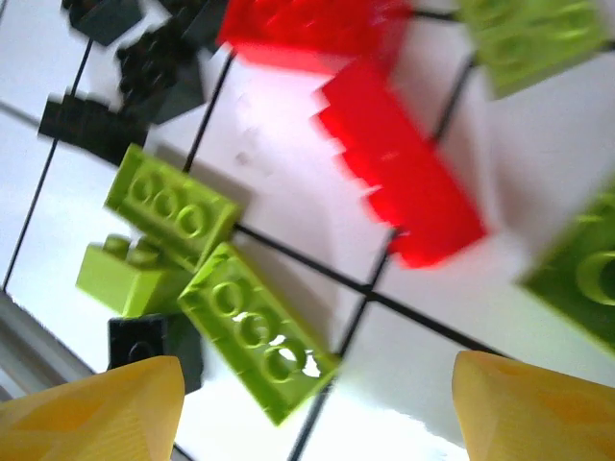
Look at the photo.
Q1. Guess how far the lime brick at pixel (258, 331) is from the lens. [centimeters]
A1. around 14.4 cm

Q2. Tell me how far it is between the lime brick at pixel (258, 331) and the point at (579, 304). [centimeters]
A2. around 10.2 cm

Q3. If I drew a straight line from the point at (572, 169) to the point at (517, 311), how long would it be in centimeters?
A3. around 4.6 cm

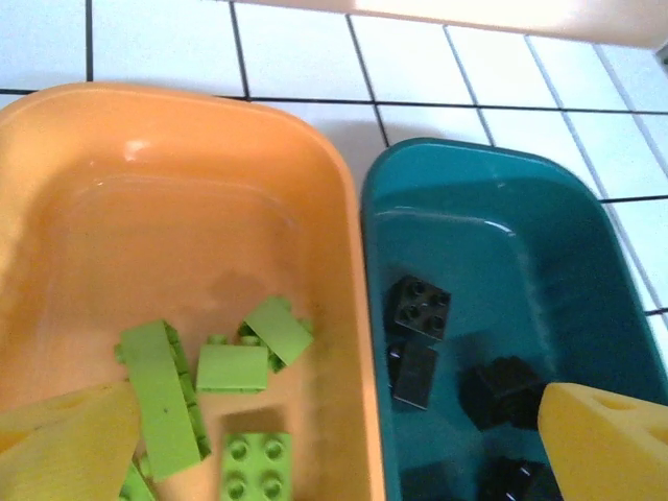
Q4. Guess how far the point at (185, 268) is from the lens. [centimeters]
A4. around 23.0 cm

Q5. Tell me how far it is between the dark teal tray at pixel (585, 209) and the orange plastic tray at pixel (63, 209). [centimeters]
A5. around 30.5 cm

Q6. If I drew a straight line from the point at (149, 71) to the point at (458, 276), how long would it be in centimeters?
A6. around 25.1 cm

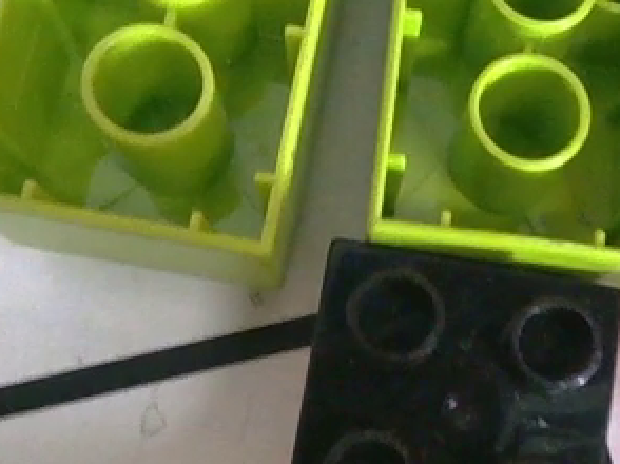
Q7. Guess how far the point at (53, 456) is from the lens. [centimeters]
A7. around 10.1 cm

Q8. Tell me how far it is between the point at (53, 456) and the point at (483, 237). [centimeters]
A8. around 5.7 cm

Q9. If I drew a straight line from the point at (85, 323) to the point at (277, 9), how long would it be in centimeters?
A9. around 4.4 cm

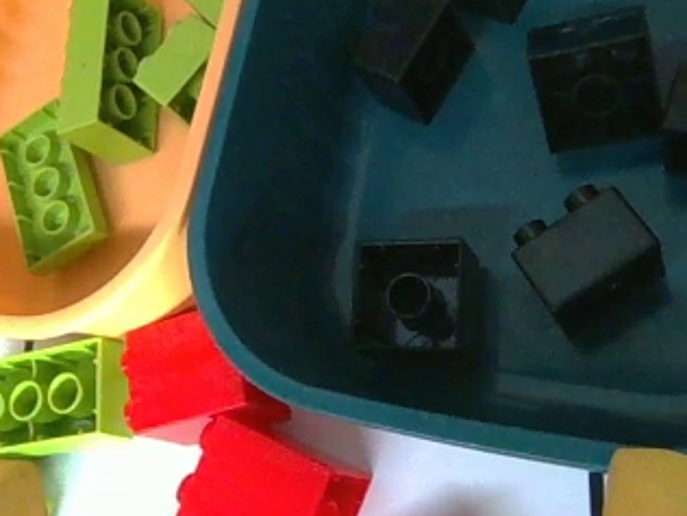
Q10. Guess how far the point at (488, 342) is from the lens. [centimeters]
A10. around 25.1 cm

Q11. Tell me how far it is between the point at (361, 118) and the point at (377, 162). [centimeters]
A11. around 1.6 cm

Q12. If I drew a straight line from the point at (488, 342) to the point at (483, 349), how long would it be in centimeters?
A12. around 0.2 cm

